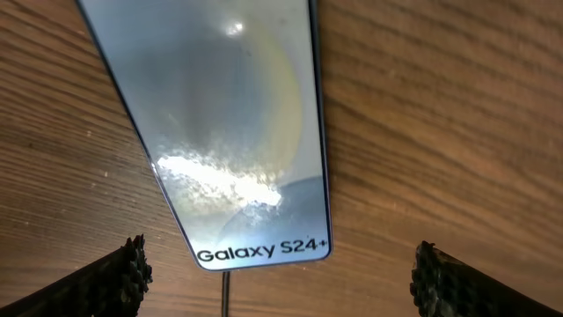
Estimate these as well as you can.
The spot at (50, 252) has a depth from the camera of 0.169 meters.
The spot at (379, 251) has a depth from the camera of 0.179 meters.
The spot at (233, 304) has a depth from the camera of 0.207 meters.
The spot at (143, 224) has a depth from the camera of 0.158 meters.
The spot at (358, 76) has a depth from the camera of 0.116 meters.
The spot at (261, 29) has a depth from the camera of 0.093 meters.
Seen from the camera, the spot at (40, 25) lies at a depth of 0.101 meters.
